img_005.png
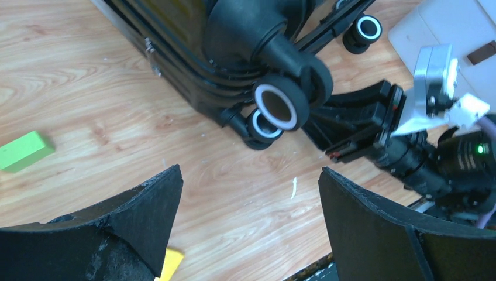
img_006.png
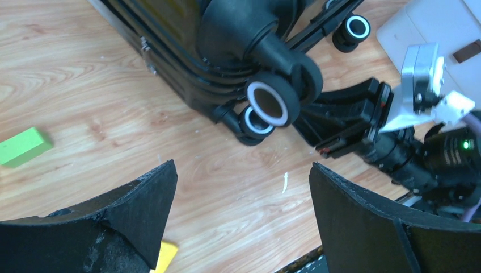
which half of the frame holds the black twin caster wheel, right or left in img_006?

Right.

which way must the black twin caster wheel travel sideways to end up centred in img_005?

Left.

